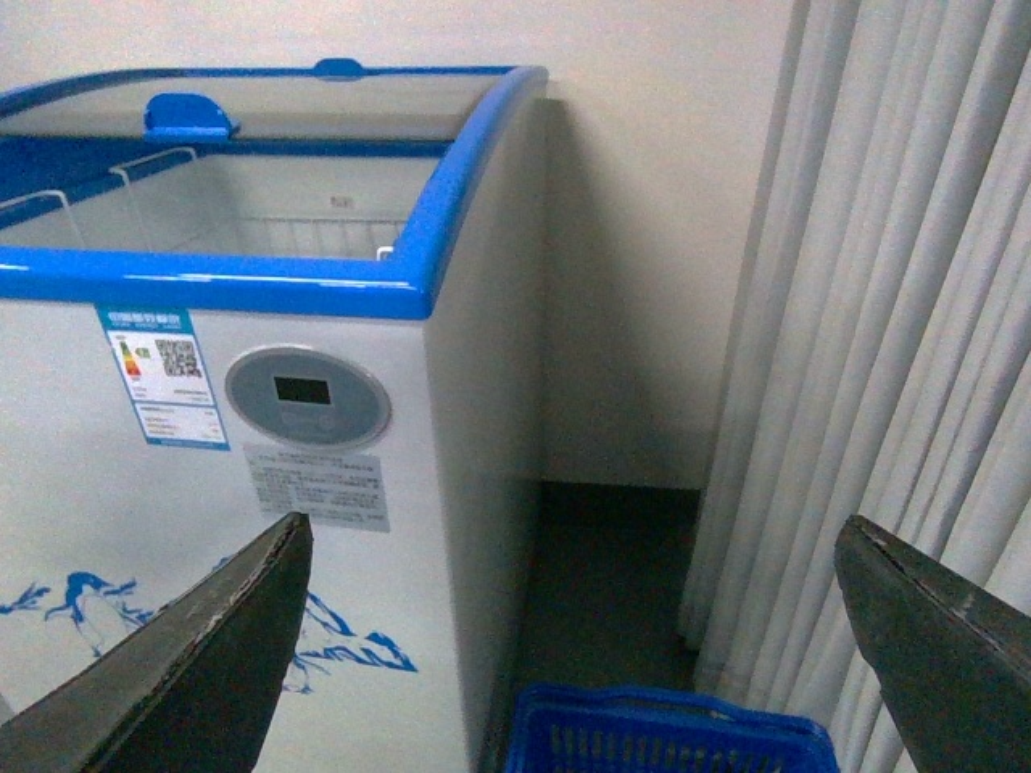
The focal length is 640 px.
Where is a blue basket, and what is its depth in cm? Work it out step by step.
Position in the image: (567, 728)
Edge pixels: (513, 728), (822, 728)
Apparent size = 822 - 513 = 309 px
Physical size ≈ 34.5 cm
Distance = focal length · physical size / apparent size = 640 · 34.5 / 309 = 71.5 cm
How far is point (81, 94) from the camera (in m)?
0.766
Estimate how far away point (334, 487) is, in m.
0.466
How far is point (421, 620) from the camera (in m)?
0.533
